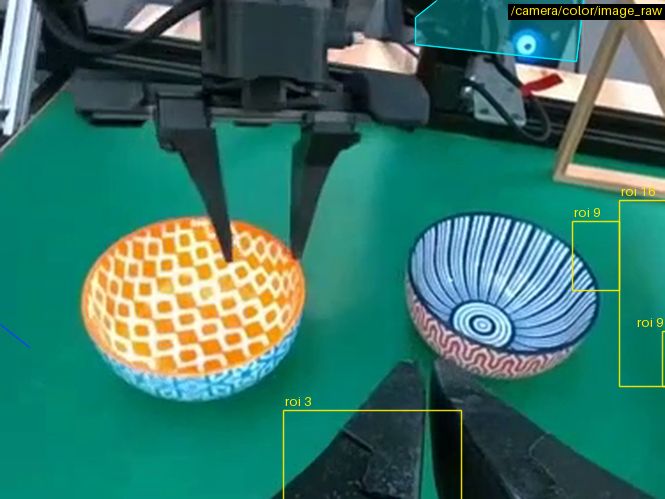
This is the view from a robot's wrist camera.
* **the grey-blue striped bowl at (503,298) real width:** 119 mm
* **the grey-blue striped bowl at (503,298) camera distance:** 401 mm
